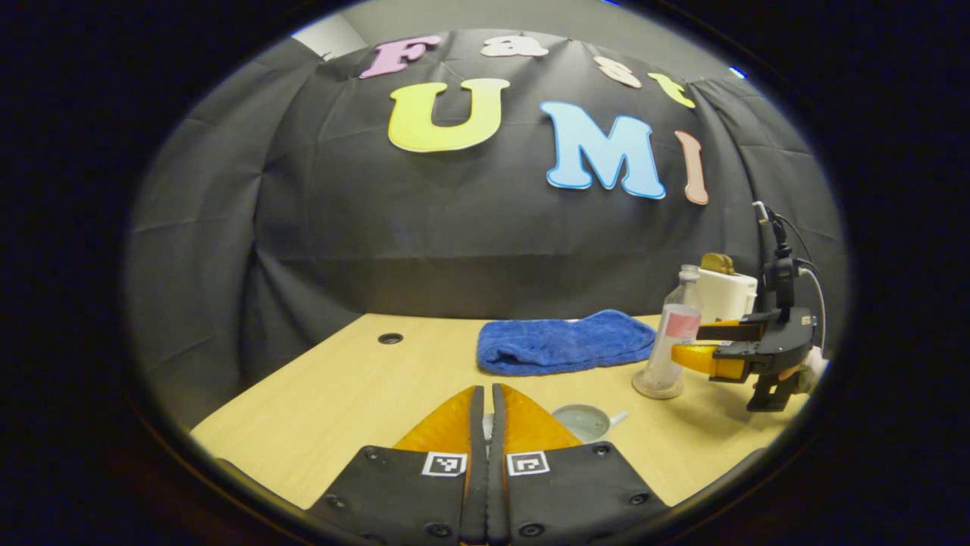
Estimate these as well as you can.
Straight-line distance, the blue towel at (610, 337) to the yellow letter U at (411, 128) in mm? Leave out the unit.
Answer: 736
